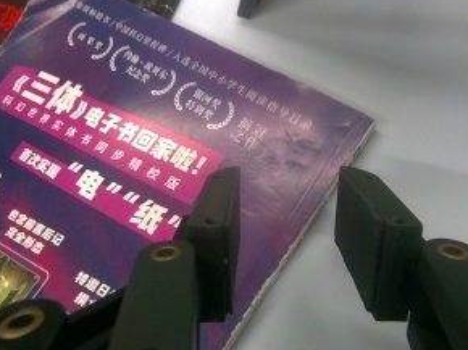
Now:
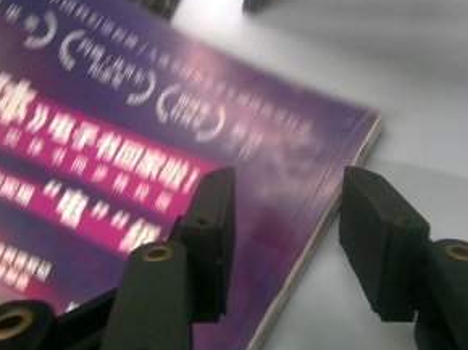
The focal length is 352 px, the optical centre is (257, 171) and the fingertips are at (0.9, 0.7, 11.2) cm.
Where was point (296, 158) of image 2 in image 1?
[296, 152]
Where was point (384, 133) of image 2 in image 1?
[376, 133]
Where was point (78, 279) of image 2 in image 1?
[88, 247]
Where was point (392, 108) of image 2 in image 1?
[382, 112]
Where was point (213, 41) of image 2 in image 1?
[220, 43]
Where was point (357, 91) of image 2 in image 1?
[352, 92]
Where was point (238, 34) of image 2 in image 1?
[235, 36]
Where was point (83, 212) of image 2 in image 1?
[99, 186]
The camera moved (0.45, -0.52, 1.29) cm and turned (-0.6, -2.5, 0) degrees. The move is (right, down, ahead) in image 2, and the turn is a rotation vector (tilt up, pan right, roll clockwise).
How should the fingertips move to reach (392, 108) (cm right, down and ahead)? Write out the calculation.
In image 1: (382, 112)
Lens distortion: small
With the camera's turn undone = (382, 112) rotated by (0.6, 2.5, 0) degrees = (400, 107)
Parallax in x = 400 − 392 = 8 px, too small to triangulate
Depth by eye ≈ 12.0 cm
Right of the camera = (x − centre x) × depth ÷ focal length = (392 − 257) × 12.0 ÷ 352 = 4.6 cm
Down from the camera = (y − centre y) × depth ÷ focal length = (108 − 171) × 12.0 ÷ 352 = -2.1 cm
Offset = (right, down, depth) − fingertips = (4.6, -2.1, 12.0) − (0.9, 0.7, 11.2) = (3.7, -2.8, 0.8) cm
Between the fingers? no
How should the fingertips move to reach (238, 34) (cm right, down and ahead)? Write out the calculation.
In image 1: (235, 36)
Lens distortion: small, but there's too little parallax to triangulate reliably
Depth by eye ≈ 15.1 cm
Right of the camera = (x − centre x) × depth ÷ focal length = (238 − 257) × 15.1 ÷ 352 = -0.8 cm
Down from the camera = (y − centre y) × depth ÷ focal length = (34 − 171) × 15.1 ÷ 352 = -5.9 cm
Offset = (right, down, depth) − fingertips = (-0.8, -5.9, 15.1) − (0.9, 0.7, 11.2) = (-1.7, -6.6, 3.9) cm
Between the fingers? no
